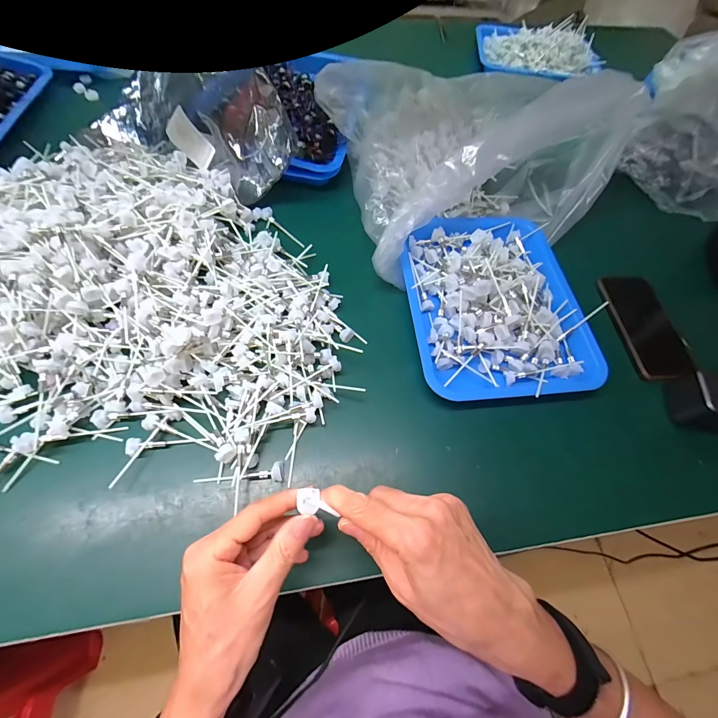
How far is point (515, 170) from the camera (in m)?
0.424
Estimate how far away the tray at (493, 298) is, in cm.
44.8
